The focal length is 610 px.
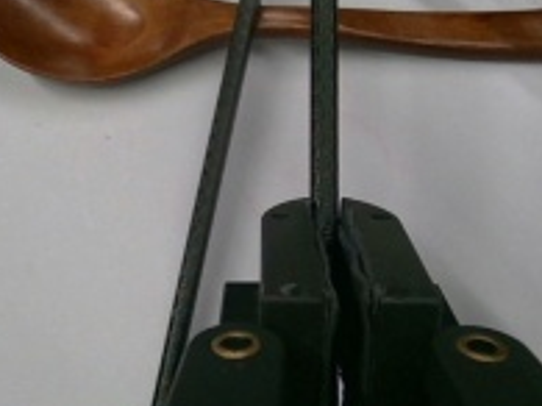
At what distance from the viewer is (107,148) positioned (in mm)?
169

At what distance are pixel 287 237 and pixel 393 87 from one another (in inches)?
3.74

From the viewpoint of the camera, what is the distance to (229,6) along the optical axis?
17.1cm

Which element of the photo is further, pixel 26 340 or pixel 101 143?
pixel 101 143

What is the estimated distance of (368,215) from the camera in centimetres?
9.2

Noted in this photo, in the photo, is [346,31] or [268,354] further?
[346,31]

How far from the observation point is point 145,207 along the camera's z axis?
0.160 metres

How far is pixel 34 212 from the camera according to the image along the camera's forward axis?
16.3 cm

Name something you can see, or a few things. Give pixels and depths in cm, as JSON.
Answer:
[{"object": "wooden spoon", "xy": [134, 18], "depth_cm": 17.3}]

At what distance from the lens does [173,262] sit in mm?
152

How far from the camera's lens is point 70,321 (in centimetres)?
14.8

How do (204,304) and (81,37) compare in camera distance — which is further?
(81,37)

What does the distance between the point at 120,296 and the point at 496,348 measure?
10.3 centimetres

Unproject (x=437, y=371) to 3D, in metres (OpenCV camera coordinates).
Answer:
(0.018, 0.018, 0.065)

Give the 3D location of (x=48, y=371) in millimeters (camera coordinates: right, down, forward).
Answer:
(-53, 40, 143)

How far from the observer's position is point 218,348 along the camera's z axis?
6.7cm

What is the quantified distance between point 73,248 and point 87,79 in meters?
0.049

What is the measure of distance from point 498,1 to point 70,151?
0.432 ft
